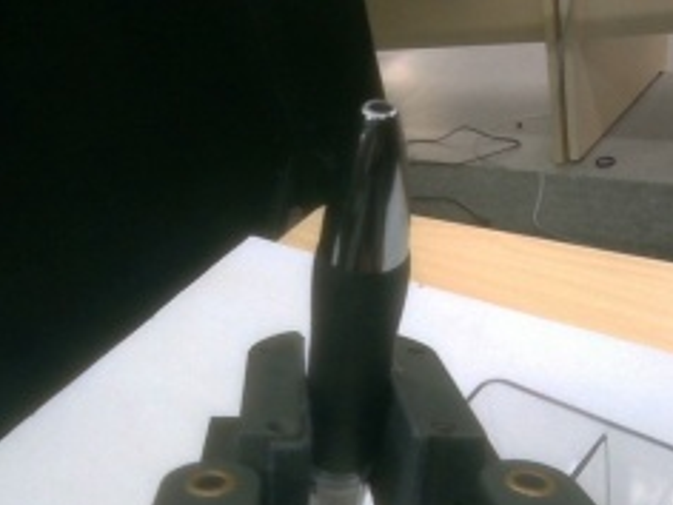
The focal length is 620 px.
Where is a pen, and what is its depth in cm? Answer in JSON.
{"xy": [360, 272], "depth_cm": 7.7}
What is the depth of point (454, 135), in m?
2.06
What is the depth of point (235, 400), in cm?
41.9
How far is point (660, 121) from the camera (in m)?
1.73
